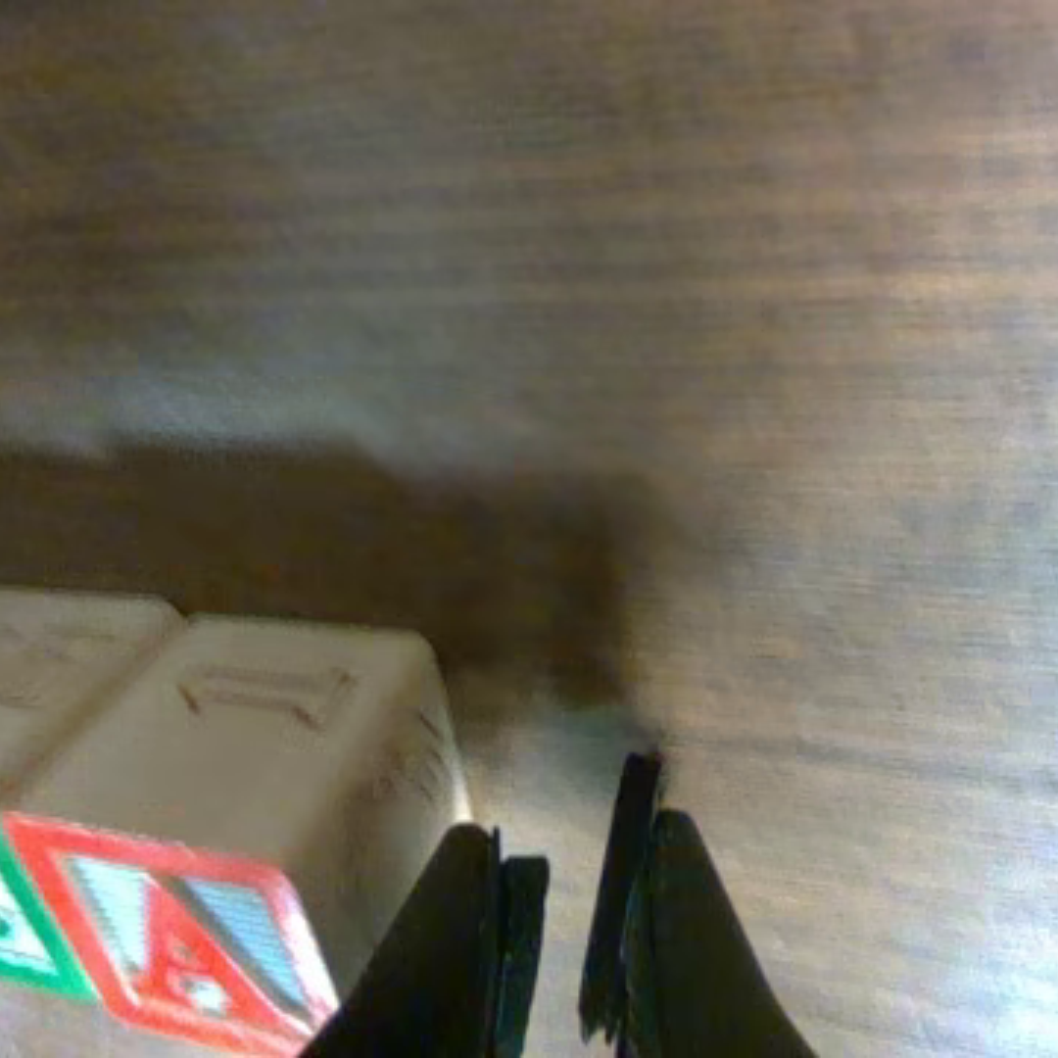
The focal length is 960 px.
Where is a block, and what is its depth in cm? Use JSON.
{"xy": [242, 806], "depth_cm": 8.0}
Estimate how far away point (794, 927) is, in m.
0.103
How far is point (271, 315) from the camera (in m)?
0.084
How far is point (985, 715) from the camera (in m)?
0.082
